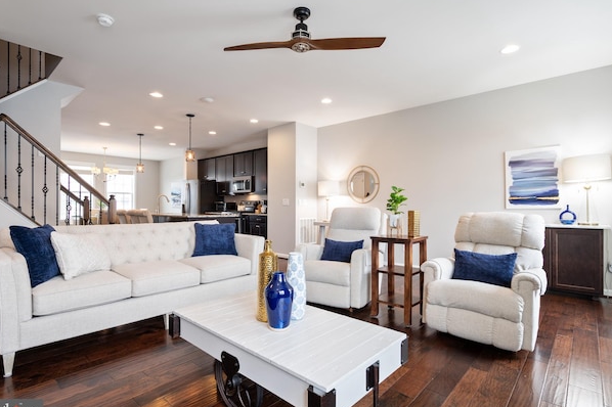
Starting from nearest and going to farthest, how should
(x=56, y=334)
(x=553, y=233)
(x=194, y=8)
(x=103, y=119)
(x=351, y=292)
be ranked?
(x=56, y=334) → (x=194, y=8) → (x=351, y=292) → (x=553, y=233) → (x=103, y=119)

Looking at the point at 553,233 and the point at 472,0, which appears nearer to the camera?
the point at 472,0

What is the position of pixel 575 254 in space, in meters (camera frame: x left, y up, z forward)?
(-3.03, -0.57, 3.65)

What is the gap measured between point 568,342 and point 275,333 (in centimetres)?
243

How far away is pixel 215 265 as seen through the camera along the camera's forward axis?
305 cm

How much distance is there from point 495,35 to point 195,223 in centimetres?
355

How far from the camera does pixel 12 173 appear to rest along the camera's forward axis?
427 centimetres

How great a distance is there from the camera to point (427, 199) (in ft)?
16.6

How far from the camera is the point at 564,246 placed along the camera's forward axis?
371 cm

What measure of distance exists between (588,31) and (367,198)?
3.48 meters

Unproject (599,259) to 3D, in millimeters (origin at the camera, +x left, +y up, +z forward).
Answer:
(-3172, -605, 3522)

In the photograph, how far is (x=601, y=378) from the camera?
1.99 meters

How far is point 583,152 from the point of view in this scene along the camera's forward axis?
3.88 metres

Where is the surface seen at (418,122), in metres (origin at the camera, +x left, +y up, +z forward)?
(-1.79, 1.30, 5.15)

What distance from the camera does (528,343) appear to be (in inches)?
88.5

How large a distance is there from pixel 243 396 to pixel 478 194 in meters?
4.17

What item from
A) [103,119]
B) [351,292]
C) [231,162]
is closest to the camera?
[351,292]

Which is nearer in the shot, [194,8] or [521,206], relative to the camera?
[194,8]

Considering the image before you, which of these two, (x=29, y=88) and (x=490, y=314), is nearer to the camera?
(x=490, y=314)

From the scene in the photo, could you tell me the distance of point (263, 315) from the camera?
1.73 metres

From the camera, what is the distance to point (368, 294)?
3.27 meters

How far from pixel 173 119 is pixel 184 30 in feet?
10.8

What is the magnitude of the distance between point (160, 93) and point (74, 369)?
12.0ft
